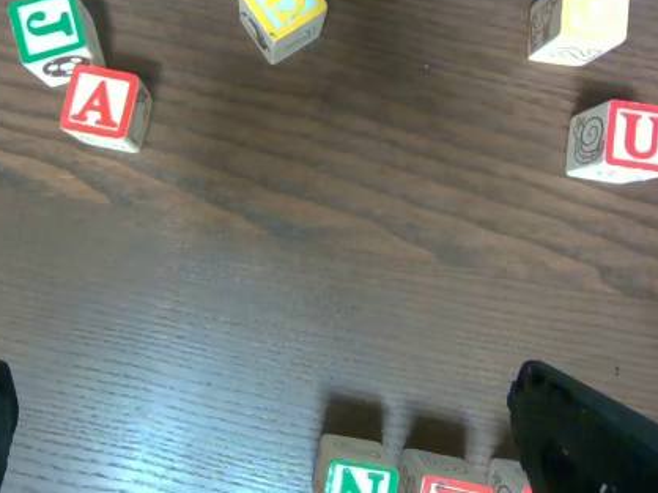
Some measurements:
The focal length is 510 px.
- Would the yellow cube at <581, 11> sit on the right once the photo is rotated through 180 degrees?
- no
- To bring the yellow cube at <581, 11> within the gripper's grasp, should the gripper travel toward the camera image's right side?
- yes
